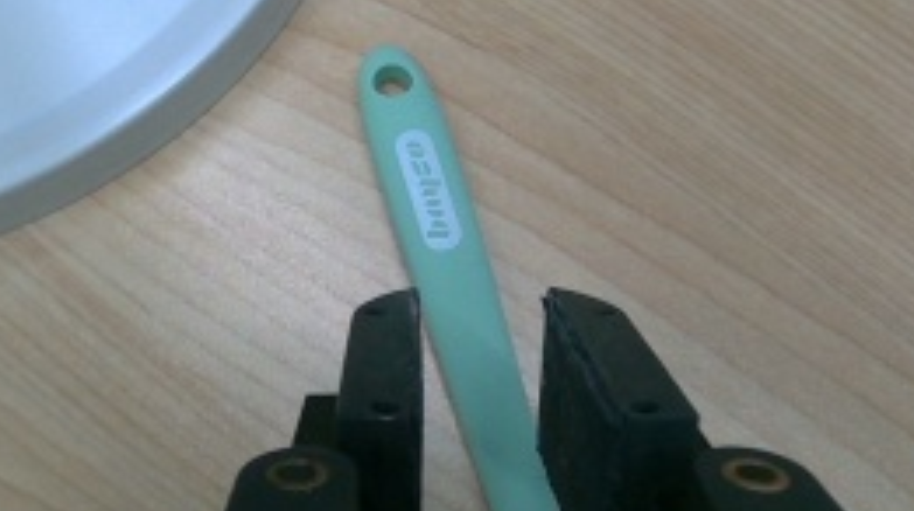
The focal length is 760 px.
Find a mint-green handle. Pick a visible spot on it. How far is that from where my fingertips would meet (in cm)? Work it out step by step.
Where the fingertips would meet: at (479, 348), depth: about 11.2 cm
Mint-green handle: at (467, 320), depth: about 13.5 cm
Forward = object depth - fingertip depth = 13.5 - 11.2 = 2.3 cm
Right of the fingertips: about 0.0 cm
Down from the fingertips: about -0.4 cm
Total distance = sqrt(forward^2 + right^2 + down^2) = sqrt(2.3^2 + 0.0^2 + (-0.4)^2) = 2.3 cm
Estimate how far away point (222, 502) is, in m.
0.131
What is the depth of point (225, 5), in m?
0.149
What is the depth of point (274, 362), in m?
0.138
